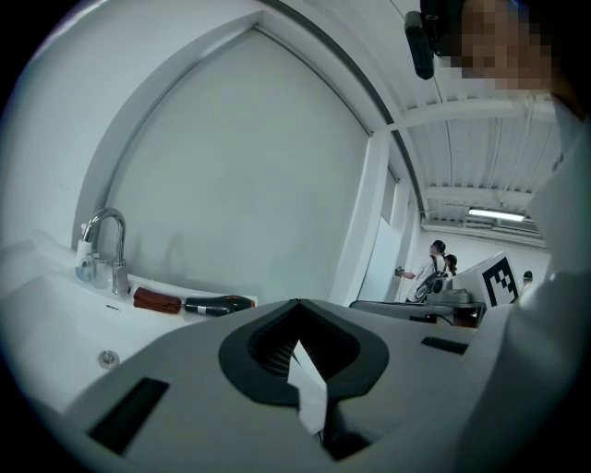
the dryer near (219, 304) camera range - 41 cm
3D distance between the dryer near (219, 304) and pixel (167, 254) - 34 cm
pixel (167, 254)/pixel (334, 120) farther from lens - Pixel (334, 120)
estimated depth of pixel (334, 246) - 112 cm
